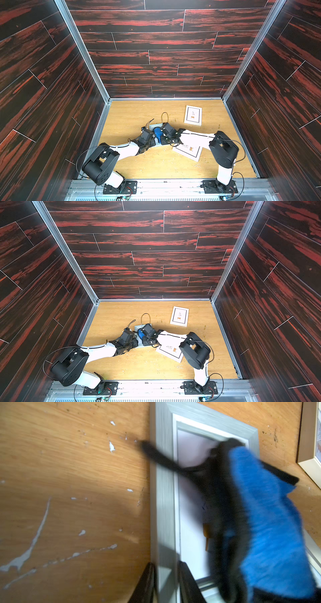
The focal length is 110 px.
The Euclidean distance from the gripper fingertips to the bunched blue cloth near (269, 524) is nine centimetres.
